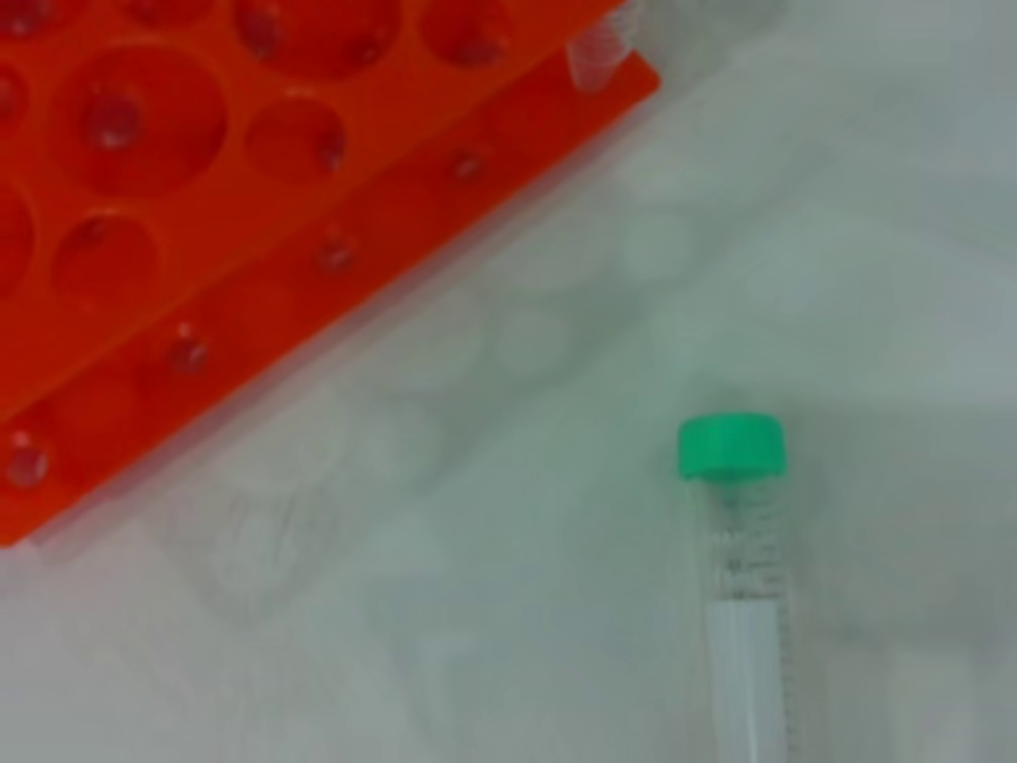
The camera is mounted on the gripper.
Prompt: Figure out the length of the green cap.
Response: 20 mm

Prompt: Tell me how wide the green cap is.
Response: 13 mm

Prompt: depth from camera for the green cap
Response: 183 mm

